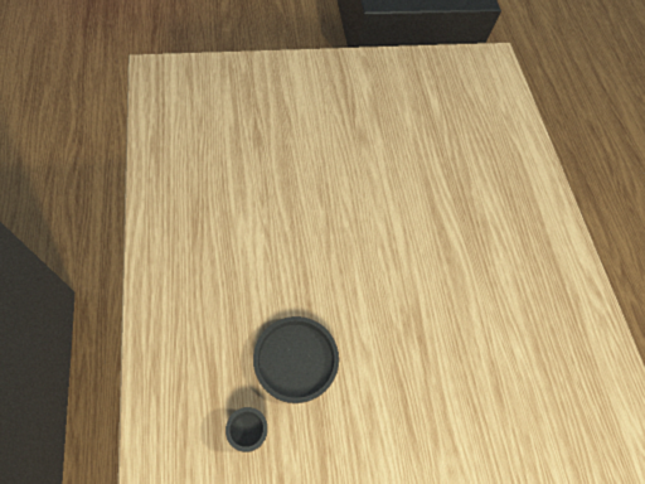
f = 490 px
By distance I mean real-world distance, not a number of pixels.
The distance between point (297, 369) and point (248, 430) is 7.1 cm.
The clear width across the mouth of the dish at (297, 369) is 7.3 cm.
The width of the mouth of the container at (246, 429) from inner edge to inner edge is 2.9 cm.
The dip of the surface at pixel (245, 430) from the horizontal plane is 0 deg.
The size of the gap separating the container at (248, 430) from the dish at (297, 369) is 1.8 cm.
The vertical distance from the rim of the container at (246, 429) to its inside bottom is 2.2 cm.
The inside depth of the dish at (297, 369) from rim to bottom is 1.1 cm.
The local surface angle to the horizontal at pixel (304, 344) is 0 deg.
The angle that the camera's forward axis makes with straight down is 26 deg.
